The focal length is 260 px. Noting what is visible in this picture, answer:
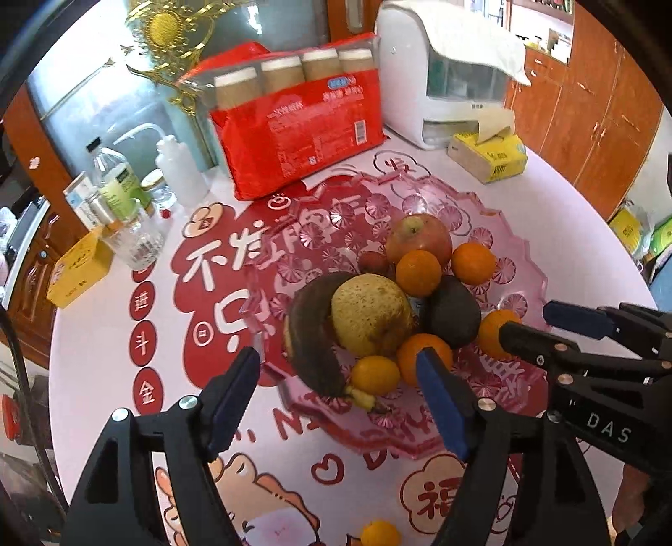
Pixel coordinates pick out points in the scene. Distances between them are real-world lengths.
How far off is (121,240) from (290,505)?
1.266 ft

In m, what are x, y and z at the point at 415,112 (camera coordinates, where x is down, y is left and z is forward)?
(-0.289, -0.136, 0.349)

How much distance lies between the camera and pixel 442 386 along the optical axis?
8.4 cm

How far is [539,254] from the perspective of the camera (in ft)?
0.929

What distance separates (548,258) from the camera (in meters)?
0.279

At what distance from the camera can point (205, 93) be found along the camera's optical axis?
0.739 ft

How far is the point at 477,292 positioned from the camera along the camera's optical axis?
0.784 feet

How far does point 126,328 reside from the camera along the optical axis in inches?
10.58

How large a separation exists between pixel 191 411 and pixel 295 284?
17.7 centimetres

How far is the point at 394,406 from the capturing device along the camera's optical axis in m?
0.176

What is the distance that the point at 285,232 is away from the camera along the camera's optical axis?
0.244m

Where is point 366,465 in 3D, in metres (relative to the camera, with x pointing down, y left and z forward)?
(0.157, -0.028, 0.184)

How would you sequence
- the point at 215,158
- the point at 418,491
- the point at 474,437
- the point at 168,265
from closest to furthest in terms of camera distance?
the point at 474,437, the point at 418,491, the point at 168,265, the point at 215,158

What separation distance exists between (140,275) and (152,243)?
0.053m

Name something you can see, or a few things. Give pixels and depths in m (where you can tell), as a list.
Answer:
- small orange (375, 375): 0.178 m
- speckled pear (370, 319): 0.183 m
- mandarin (493, 332): 0.171 m
- blackened banana (313, 336): 0.183 m
- yellow carton (80, 269)
- apple (418, 237): 0.227 m

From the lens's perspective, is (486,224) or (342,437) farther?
(486,224)

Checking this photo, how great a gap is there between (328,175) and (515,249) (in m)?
0.294

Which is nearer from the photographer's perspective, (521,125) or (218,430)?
(218,430)
